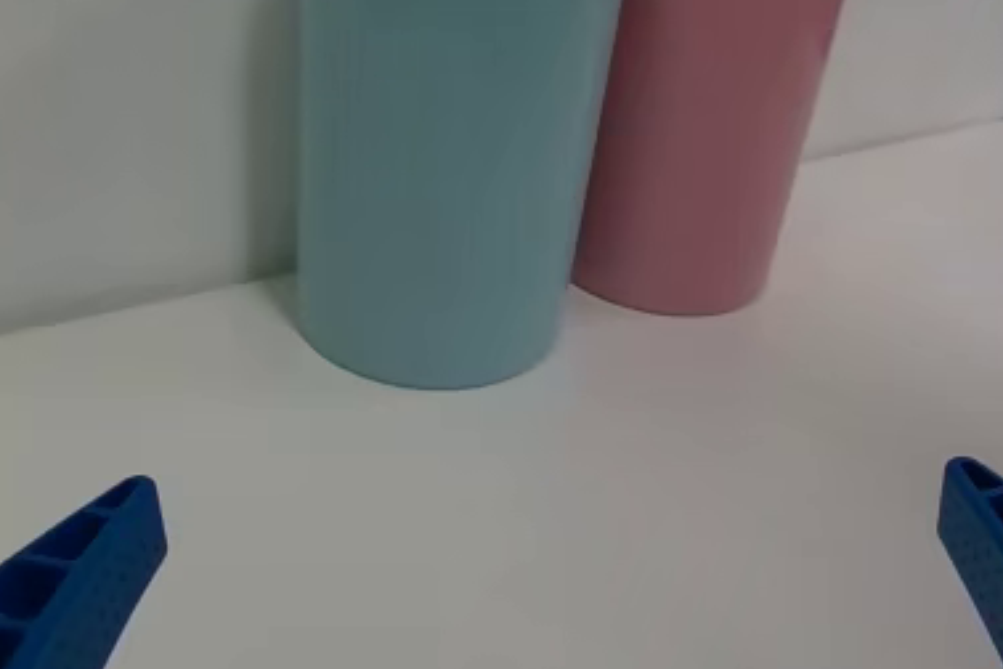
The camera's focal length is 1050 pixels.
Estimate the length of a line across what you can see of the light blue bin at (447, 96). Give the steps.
Real size ≈ 14.1 cm
Edge pixels: (302, 120), (587, 165)
Apparent size = √((587 − 302)² + (165 − 120)²) = 289 px
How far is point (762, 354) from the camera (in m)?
0.609
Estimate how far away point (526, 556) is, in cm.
43.6
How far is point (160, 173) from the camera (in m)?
0.551
